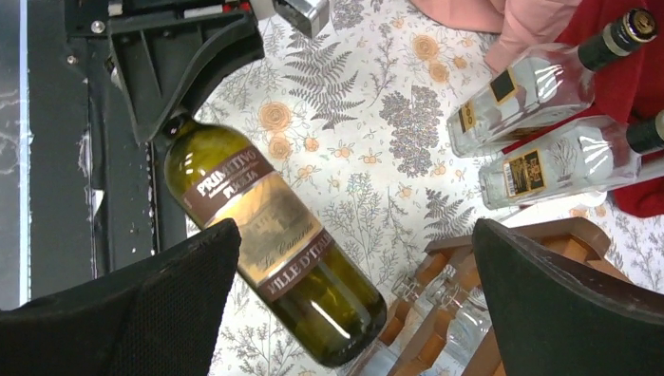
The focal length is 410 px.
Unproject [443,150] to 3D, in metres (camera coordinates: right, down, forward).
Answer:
(0.152, -0.051, 0.549)

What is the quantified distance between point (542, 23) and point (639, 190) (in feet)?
0.943

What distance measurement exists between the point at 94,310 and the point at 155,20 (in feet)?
0.912

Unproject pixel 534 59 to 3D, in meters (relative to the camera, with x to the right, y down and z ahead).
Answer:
(0.192, -0.122, 0.373)

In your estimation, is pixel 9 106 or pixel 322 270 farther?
pixel 9 106

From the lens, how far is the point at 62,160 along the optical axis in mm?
472

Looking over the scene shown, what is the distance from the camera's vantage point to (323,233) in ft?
1.040

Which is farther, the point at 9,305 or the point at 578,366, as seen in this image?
the point at 9,305

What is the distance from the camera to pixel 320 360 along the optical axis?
1.006 ft

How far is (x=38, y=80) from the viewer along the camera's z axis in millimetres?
484

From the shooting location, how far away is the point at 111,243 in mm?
467

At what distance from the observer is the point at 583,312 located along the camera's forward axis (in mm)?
75

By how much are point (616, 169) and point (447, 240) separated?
0.598 feet

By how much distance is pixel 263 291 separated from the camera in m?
0.298

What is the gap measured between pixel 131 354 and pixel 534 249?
0.097m

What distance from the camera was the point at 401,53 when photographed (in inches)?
22.33

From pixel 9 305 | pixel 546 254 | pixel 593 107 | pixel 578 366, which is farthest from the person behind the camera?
pixel 9 305

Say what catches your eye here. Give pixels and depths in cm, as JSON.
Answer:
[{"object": "wine bottle", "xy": [268, 239], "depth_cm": 29.4}]
